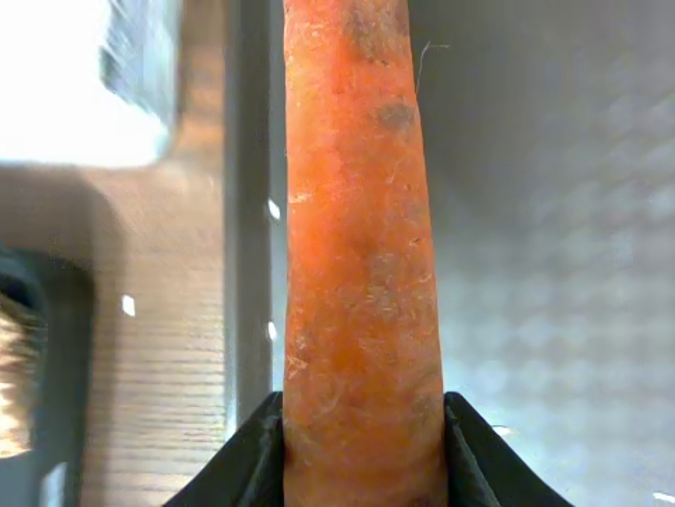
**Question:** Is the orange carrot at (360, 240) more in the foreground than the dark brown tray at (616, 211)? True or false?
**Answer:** True.

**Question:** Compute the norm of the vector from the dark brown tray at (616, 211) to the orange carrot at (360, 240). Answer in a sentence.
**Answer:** Measured in 3D, the distance from the dark brown tray at (616, 211) to the orange carrot at (360, 240) is 14.8 cm.

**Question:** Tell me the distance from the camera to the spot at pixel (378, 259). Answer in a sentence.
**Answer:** From where the picture was taken, the spot at pixel (378, 259) is about 8.5 cm away.

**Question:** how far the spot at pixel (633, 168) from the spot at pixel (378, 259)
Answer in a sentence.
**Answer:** A string stretched from the spot at pixel (633, 168) to the spot at pixel (378, 259) would measure 15.4 cm.

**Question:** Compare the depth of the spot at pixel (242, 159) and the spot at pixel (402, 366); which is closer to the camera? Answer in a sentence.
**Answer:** Measured from the camera, the closer of the spot at pixel (242, 159) and the spot at pixel (402, 366) is the spot at pixel (402, 366).

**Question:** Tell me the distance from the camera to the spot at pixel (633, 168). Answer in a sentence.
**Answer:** The range from the camera to the spot at pixel (633, 168) is 18.1 cm.

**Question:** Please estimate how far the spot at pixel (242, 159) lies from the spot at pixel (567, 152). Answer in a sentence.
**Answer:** The Euclidean distance from the spot at pixel (242, 159) to the spot at pixel (567, 152) measures 13.3 cm.

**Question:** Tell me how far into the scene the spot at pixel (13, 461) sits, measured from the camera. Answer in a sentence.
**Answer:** The camera is separated from the spot at pixel (13, 461) by 19.5 cm.

